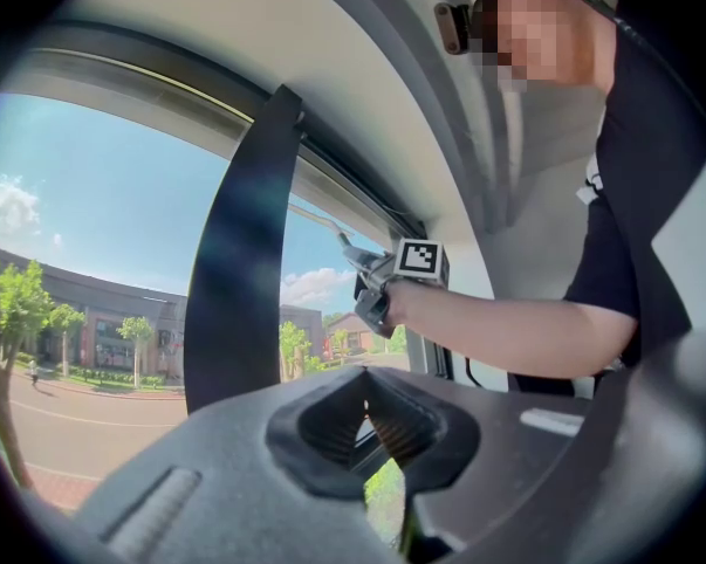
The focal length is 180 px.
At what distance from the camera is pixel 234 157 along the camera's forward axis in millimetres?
183

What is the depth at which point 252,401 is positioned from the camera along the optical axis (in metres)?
0.061

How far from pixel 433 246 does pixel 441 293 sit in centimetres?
7.0

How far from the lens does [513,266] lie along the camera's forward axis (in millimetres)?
1116

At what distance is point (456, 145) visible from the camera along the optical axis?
2.157 ft

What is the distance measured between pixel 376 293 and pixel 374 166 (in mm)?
566

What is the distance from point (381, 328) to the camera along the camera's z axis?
267mm

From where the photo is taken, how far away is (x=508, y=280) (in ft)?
3.701

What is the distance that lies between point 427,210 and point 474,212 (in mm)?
606

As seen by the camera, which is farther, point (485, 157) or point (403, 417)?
point (485, 157)

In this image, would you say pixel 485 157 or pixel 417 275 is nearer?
pixel 417 275

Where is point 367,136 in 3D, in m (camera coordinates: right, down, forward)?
(0.044, -0.475, 0.479)

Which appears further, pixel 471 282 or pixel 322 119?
pixel 471 282

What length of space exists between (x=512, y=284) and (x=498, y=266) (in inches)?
7.47

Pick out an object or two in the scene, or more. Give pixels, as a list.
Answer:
- squeegee [328,226]

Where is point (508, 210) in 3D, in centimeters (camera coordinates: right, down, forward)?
(120.8, -56.2, 105.3)

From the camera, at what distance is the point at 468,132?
22.82 inches

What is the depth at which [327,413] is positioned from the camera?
0.069 meters
